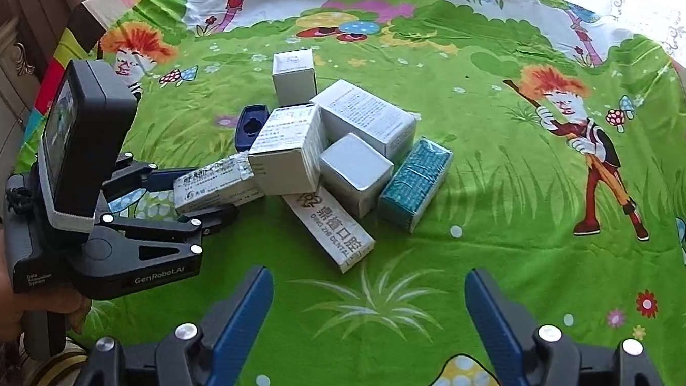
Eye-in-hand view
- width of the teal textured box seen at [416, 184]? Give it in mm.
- 33 mm
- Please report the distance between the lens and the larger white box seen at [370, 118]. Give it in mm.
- 243 mm
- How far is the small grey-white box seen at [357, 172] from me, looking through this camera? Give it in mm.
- 211 mm
